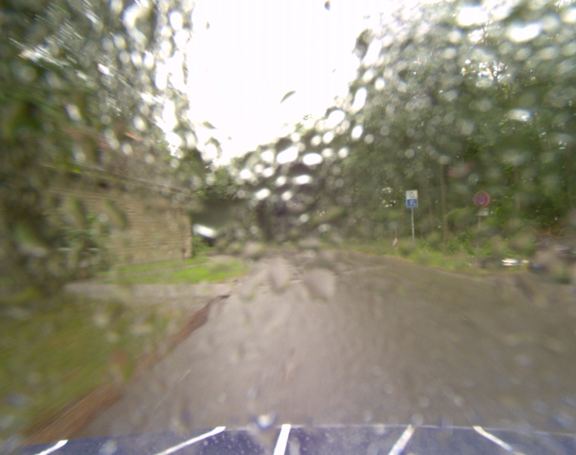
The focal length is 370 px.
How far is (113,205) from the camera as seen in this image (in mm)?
19361

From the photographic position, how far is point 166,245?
80.9 feet

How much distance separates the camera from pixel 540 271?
10.1 meters

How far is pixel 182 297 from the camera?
10640mm

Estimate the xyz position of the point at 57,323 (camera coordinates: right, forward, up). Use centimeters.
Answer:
(-365, 583, -151)

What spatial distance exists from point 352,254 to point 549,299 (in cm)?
1742

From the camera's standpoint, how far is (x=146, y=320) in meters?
7.29

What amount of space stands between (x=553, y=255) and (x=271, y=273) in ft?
35.4

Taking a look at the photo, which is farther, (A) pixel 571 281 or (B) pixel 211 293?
(B) pixel 211 293

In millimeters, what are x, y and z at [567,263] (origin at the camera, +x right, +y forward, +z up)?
(6950, 9290, -909)

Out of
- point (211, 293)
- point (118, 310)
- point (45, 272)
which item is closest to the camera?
point (45, 272)

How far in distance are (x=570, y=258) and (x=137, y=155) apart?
72.1 feet

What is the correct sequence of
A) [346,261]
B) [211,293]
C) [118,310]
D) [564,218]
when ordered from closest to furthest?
[118,310]
[211,293]
[346,261]
[564,218]

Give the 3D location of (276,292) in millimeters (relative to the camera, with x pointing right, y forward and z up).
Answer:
(-369, 11059, -1949)

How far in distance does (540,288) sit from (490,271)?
384cm

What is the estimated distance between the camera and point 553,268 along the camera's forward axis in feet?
32.2

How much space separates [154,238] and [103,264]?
6.95 meters

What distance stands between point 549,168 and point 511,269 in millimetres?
7966

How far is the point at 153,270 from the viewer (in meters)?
17.8

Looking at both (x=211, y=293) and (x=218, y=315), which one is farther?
(x=211, y=293)

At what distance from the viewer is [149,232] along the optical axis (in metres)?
22.6

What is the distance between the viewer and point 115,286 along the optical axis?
11816mm

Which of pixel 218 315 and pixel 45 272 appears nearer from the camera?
pixel 45 272
